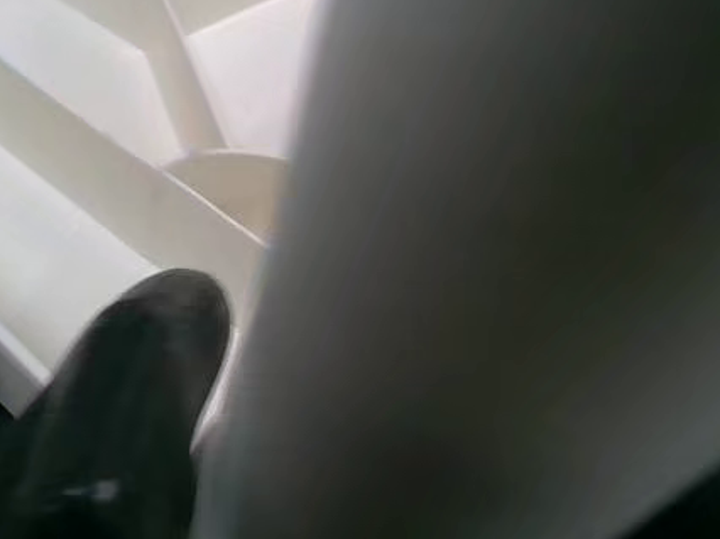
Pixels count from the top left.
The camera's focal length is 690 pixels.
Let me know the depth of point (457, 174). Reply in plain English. Looking through the camera, point (457, 174) is about 9.3 centimeters away.
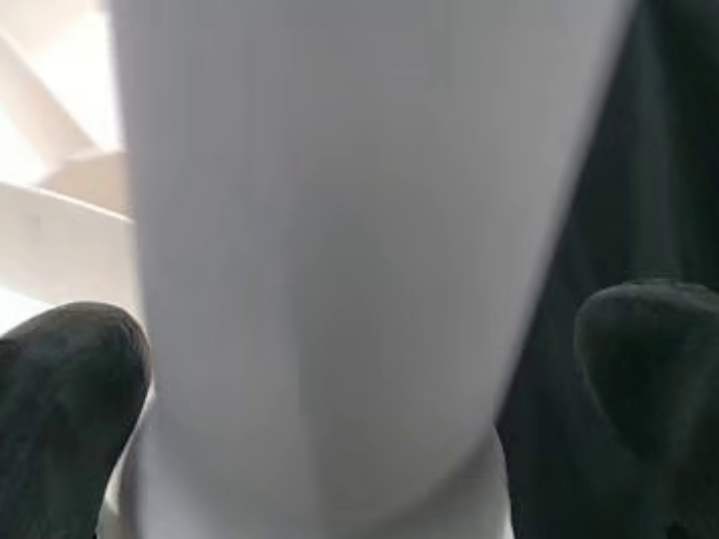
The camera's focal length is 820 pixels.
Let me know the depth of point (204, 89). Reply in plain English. Looking through the camera, point (204, 89) is about 6.8 centimeters away.
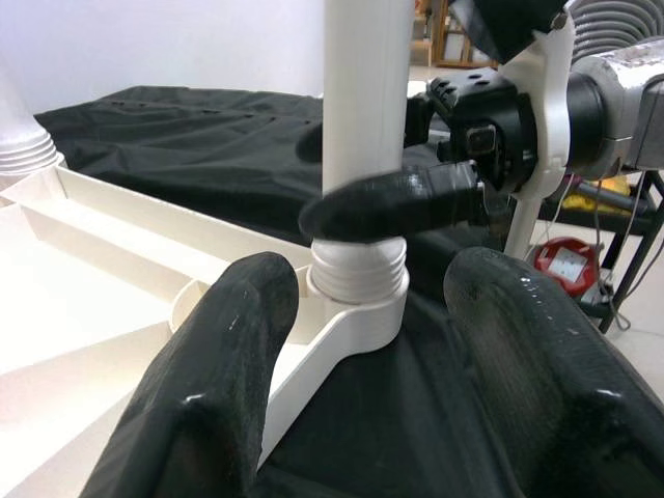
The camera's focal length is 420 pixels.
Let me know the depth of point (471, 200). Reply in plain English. Looking through the camera, point (471, 200) is about 16.7 centimeters away.
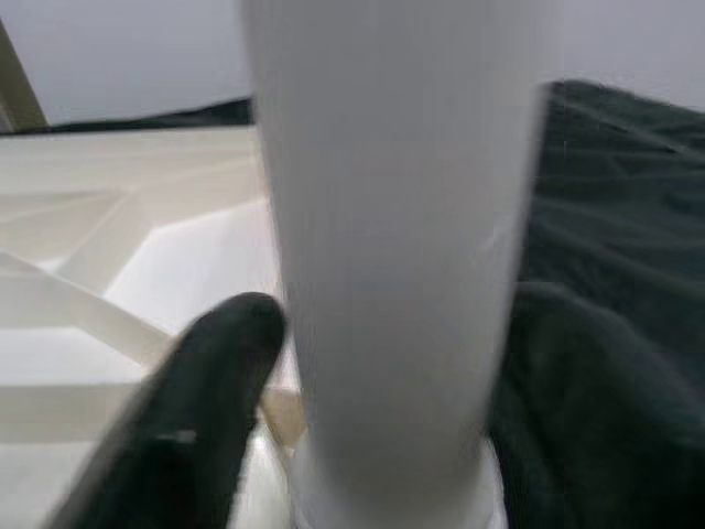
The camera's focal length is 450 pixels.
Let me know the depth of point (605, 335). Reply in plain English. Looking through the camera, point (605, 335) is about 6.8 centimeters away.
